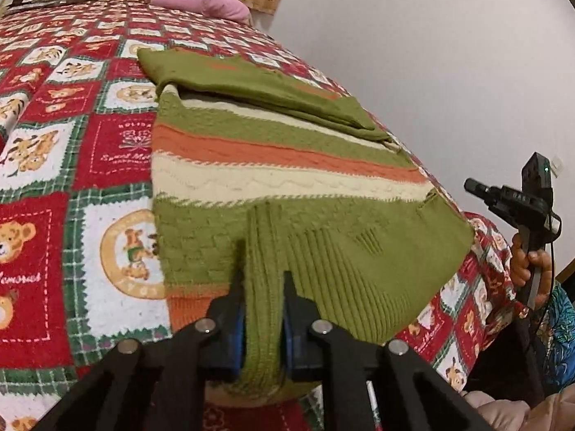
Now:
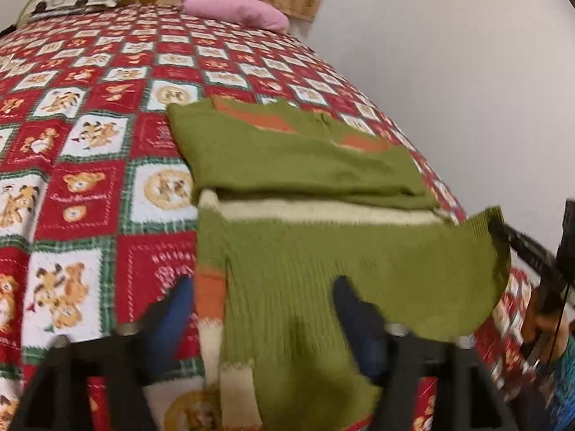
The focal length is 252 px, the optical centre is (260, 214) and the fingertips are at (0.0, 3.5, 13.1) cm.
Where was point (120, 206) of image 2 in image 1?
[95, 101]
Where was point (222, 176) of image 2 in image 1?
[183, 76]
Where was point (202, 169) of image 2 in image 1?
[166, 73]
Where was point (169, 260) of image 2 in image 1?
[133, 126]
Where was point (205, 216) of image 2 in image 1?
[165, 96]
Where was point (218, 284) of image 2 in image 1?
[173, 134]
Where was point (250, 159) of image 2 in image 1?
[206, 74]
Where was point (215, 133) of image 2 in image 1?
[177, 61]
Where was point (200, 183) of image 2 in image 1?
[163, 79]
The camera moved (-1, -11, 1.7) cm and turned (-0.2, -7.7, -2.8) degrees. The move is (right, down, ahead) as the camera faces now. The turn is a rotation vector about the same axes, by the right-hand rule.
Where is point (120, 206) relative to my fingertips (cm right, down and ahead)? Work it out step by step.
Same point in image 1: (95, 101)
Lens distortion: too large to triangulate
Estimated depth ≈ 18.8 cm
Right of the camera ≈ -11.7 cm
Down from the camera ≈ -0.6 cm
Offset = (right, down, depth) - fingertips = (-11.7, -0.6, 18.8) - (0.0, 3.5, 13.1) = (-11.7, -4.1, 5.7) cm
If I closed now, would that point be between the fingertips? no
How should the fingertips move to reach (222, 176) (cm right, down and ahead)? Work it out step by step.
Same point in image 1: (183, 76)
Lens distortion: too large to triangulate
Estimated depth ≈ 20.8 cm
Right of the camera = (x - centre x) * depth / focal length = (222 - 260) * 20.8 / 252 = -3.1 cm
Down from the camera = (y - centre y) * depth / focal length = (176 - 214) * 20.8 / 252 = -3.1 cm
Offset = (right, down, depth) - fingertips = (-3.1, -3.1, 20.8) - (0.0, 3.5, 13.1) = (-3.1, -6.6, 7.7) cm
If I closed now, would that point be between the fingertips? no
